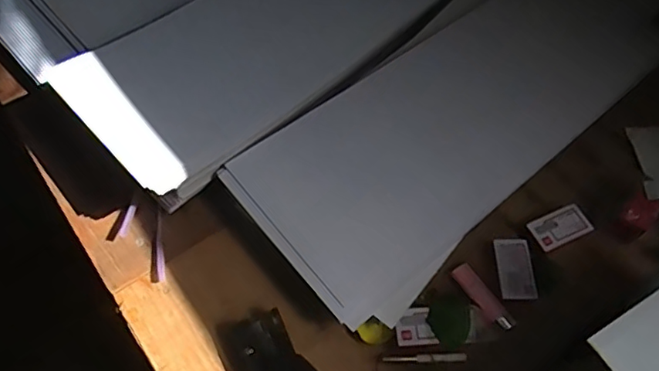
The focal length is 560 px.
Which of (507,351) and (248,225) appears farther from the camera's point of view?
(248,225)

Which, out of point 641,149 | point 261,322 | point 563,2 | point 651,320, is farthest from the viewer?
point 563,2

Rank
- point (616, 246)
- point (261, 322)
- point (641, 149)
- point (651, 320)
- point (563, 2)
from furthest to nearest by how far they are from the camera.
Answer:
point (563, 2) > point (641, 149) > point (616, 246) > point (261, 322) > point (651, 320)

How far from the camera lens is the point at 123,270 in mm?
597

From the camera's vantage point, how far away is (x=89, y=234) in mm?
616

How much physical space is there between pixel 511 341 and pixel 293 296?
0.743ft

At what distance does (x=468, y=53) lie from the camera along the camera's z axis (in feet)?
2.429

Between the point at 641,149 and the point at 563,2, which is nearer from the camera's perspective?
the point at 641,149

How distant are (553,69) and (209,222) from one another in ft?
1.609

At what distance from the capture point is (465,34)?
76.2 centimetres

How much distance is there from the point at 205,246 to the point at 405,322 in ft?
0.769

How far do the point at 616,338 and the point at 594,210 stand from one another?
0.263 meters

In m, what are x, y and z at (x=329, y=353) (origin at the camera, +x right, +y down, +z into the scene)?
(0.000, 0.169, 0.560)

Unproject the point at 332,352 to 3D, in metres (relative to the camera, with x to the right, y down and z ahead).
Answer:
(0.004, 0.168, 0.560)

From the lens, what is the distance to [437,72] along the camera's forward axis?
722 millimetres

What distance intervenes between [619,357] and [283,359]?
0.285 meters

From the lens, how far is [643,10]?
77.8 cm

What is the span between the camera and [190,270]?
61.1 centimetres

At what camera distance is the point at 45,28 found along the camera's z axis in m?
0.808

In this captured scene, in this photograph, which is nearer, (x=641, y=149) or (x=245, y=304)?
(x=245, y=304)

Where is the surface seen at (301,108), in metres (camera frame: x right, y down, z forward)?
(-0.034, -0.093, 0.672)

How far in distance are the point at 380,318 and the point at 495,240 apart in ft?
0.537

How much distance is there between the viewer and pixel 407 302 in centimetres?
55.7
